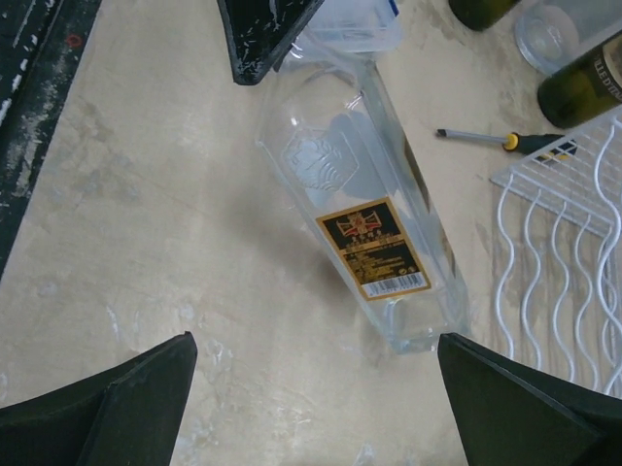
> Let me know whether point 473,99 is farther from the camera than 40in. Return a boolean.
False
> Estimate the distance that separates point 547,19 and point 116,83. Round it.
Approx. 52cm
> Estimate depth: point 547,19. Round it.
Approx. 52cm
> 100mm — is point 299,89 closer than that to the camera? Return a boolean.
False
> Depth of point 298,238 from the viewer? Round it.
Approx. 33cm
